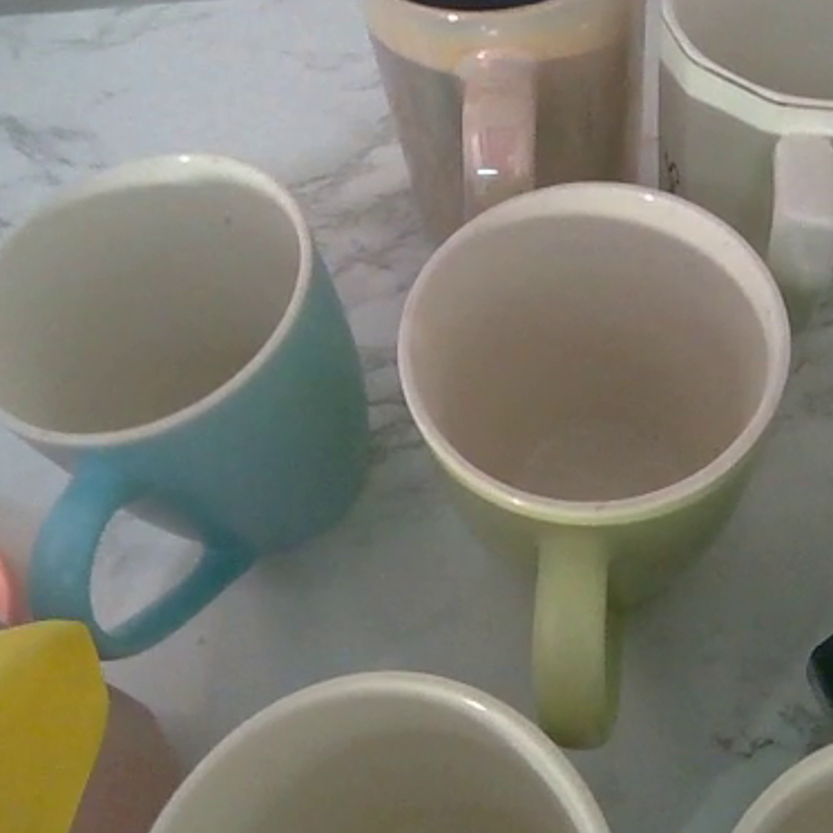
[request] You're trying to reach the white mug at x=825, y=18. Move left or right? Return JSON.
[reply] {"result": "right"}
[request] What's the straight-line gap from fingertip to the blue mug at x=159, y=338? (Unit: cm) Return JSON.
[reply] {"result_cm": 18.5}
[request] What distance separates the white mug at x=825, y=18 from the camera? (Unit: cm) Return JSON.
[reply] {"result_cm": 24.8}
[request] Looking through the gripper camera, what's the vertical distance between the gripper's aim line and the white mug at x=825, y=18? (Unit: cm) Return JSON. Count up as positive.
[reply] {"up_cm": 4.9}
